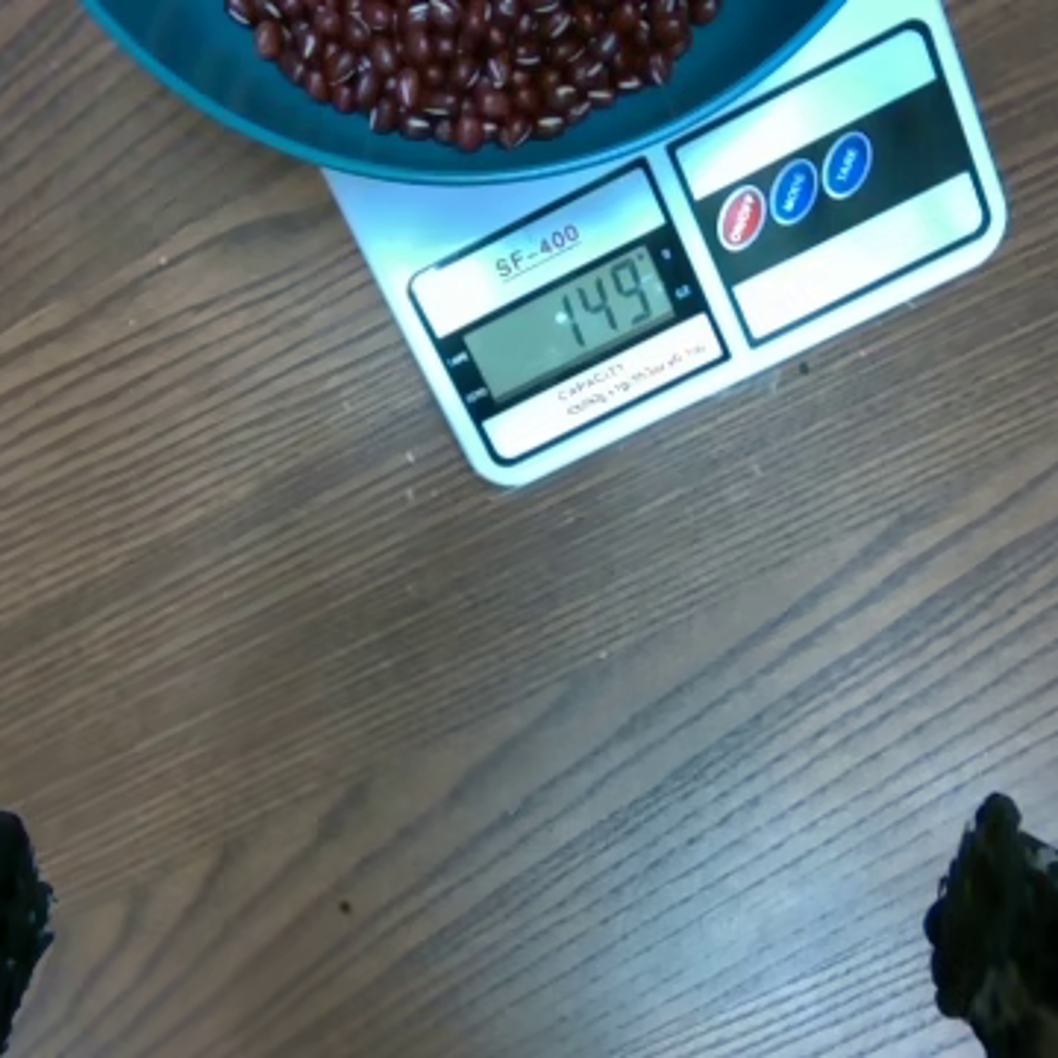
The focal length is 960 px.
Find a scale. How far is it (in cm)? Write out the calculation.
Location: (606, 289)
Endpoints: (406, 334), (985, 146)
Size in the image = sqrt((985 - 406)^2 + (334 - 146)^2) = 609 px
Actual size: about 15.4 cm
Distance = focal length * actual size / size in the image = 960 * 15.4 / 609 = 24.3 cm
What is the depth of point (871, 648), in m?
0.28
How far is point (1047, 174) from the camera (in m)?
0.26
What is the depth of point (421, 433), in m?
0.27
